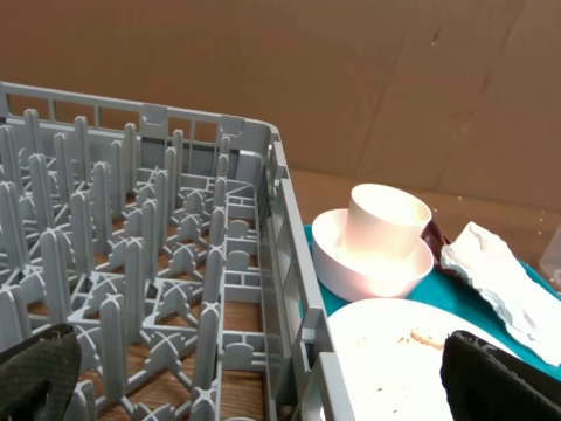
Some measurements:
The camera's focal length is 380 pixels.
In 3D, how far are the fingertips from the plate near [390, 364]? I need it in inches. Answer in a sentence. Distance from the claw tips to the plate near [390, 364] is estimated at 9.5 in.
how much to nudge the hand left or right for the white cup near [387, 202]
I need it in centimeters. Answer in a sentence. For the fingers to line up with the white cup near [387, 202], the hand should shift 12.2 cm right.
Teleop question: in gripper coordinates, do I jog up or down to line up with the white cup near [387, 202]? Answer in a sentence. In the gripper frame, the vertical direction toward the white cup near [387, 202] is down.
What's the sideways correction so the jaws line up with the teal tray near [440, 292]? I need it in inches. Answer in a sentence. The side offset from the fingertips to the teal tray near [440, 292] works out to 7.3 in right.
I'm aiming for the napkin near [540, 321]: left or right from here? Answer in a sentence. With the gripper as reference, the napkin near [540, 321] sits to the right.
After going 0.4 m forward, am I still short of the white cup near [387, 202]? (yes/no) No
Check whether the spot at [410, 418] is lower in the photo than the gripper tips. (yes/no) Yes.
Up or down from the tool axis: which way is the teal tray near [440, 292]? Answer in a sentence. In gripper coordinates, the vertical direction toward the teal tray near [440, 292] is down.
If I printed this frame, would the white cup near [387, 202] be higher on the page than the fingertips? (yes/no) Yes.
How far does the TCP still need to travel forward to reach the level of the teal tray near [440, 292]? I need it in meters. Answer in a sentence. Counting only the direction the gripper points, the teal tray near [440, 292] is ahead of the jaw tips by 0.247 m.
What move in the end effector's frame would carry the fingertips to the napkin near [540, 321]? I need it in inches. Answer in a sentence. The TCP reaches the napkin near [540, 321] after a tool-frame translation of 10.3 in right, 6.9 in down and 7.9 in forward.
